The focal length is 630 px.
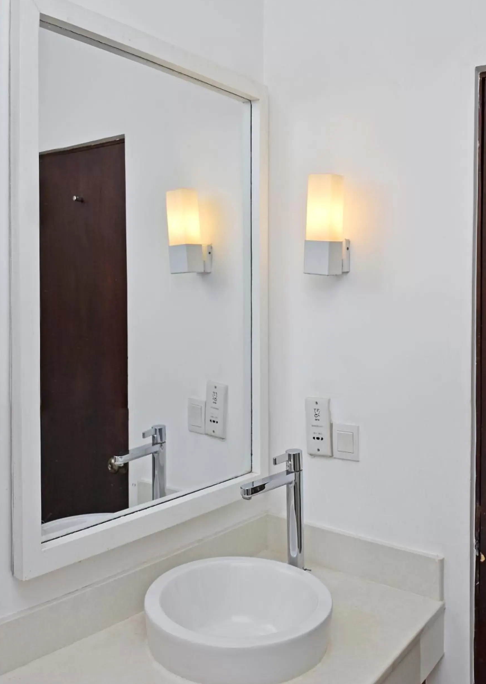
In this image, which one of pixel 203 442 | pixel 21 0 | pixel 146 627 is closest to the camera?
pixel 21 0

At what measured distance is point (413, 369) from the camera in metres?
1.41

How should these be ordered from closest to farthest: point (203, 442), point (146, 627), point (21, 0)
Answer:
1. point (21, 0)
2. point (146, 627)
3. point (203, 442)

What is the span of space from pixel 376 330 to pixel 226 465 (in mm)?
483

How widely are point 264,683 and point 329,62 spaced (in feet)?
4.36

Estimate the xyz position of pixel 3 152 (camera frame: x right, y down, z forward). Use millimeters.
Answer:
(-397, -314, 1054)

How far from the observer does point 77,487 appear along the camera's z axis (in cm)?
120

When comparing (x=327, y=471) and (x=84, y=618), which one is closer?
(x=84, y=618)

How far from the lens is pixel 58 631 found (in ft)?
3.79

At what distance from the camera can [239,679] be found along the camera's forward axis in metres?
1.06

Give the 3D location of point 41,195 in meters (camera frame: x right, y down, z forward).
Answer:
(-0.35, -0.25, 1.09)

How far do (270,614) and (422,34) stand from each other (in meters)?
1.29

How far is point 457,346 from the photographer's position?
1346mm

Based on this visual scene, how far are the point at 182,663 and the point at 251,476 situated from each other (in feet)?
1.83

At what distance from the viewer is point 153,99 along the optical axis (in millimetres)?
1335

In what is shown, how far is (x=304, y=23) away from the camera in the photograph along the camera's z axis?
154 centimetres

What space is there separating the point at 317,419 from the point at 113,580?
1.95 ft

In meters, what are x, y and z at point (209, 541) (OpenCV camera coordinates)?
(-0.08, 0.46, 1.48)

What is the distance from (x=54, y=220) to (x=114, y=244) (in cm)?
17

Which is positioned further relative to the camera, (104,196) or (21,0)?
(104,196)

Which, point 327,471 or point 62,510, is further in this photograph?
point 327,471

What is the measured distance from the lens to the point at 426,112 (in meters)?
1.36

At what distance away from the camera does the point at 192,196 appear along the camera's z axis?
4.77 feet
